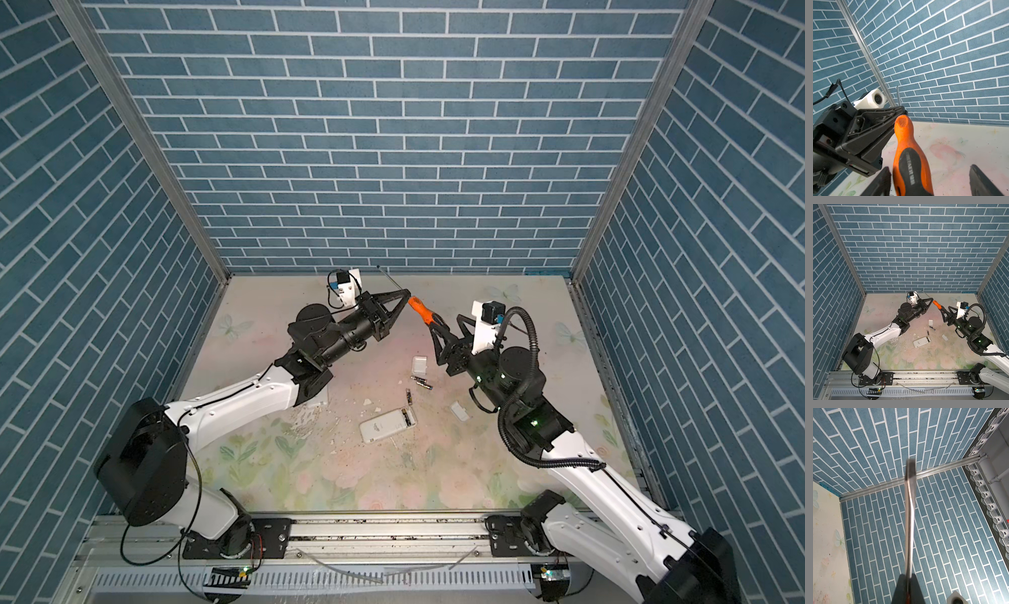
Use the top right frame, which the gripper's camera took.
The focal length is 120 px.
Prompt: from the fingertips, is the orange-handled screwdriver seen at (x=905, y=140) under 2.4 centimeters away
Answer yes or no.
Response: No

